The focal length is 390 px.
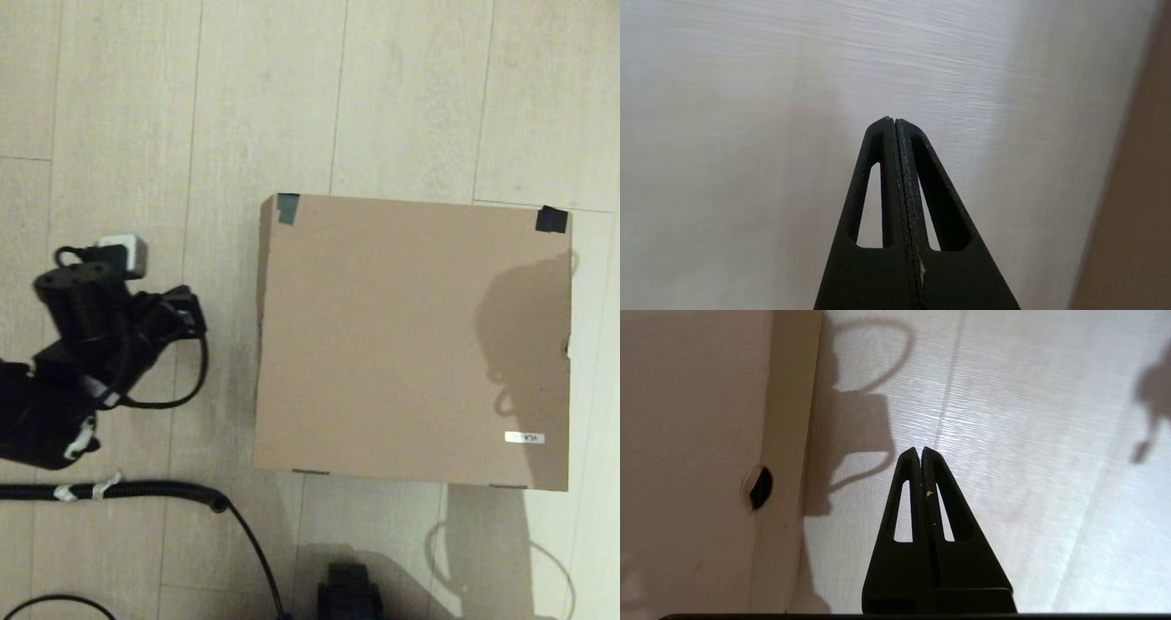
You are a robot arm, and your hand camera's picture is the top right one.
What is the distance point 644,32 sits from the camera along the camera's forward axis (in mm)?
145

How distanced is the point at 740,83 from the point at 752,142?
2.6 cm

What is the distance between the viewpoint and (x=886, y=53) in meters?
0.174

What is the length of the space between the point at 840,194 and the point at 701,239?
2.67 inches

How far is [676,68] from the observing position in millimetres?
152

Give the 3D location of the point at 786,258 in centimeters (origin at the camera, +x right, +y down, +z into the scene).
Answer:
(-5.4, 5.1, 18.7)

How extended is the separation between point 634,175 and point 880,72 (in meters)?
0.117

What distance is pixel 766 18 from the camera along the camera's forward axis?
15.6 centimetres

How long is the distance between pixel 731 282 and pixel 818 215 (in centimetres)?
5.3

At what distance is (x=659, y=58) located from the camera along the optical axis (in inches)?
5.87

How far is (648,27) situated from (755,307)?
0.449 feet

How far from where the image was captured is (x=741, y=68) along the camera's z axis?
15.9 centimetres

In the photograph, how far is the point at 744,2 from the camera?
153 millimetres

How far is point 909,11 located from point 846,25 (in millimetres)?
29

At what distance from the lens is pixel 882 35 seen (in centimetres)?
17.1

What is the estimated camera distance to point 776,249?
0.603 feet

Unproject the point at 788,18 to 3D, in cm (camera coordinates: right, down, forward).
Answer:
(-4.5, -5.7, 15.9)

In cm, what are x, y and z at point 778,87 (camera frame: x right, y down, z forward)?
(-5.1, -2.9, 16.5)
